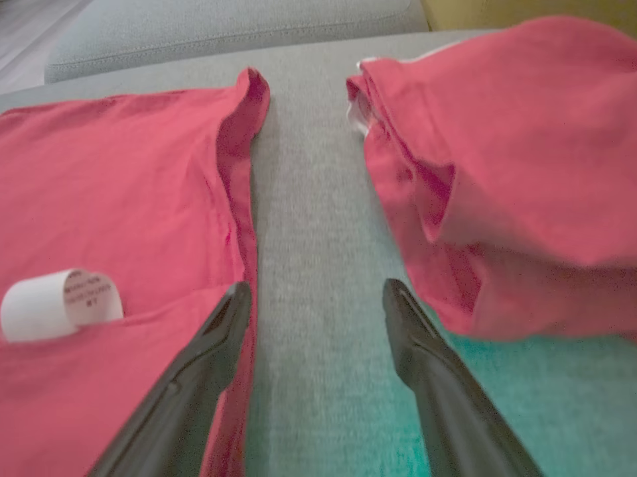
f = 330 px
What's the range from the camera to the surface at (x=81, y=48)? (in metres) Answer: 0.434 metres
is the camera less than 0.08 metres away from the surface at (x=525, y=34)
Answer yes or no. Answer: no
